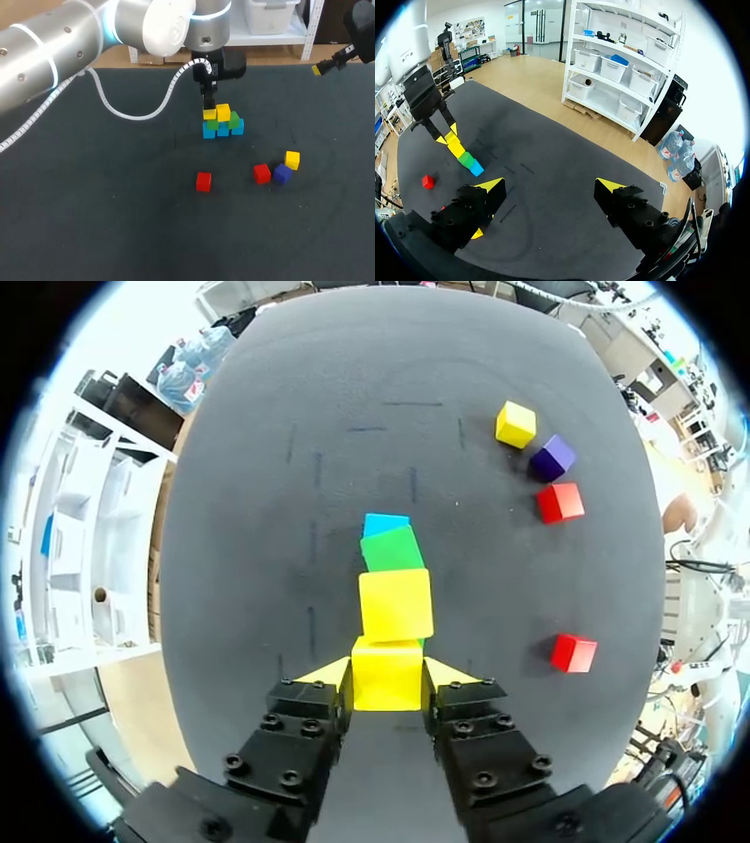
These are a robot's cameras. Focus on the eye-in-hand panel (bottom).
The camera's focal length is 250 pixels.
How far away does the held yellow cube @ column 388, row 668 sit from the point where this was shot? Use mm. Answer in a sentence. It's roughly 98 millimetres from the lens.
How far away does pixel column 441, row 396 sit from the point where this was shot? Use mm. Answer in a sentence. It's roughly 203 millimetres from the lens.
How far away does pixel column 314, row 694 sit from the point where this was shot? Use mm. Answer in a sentence. It's roughly 71 millimetres from the lens.
How far away does pixel column 450, row 402 sit from the point where this was shot? Use mm. Answer in a sentence. It's roughly 202 millimetres from the lens.
How far away does pixel column 562, row 407 sit from the point where this was shot? Use mm. Answer in a sentence. It's roughly 197 millimetres from the lens.
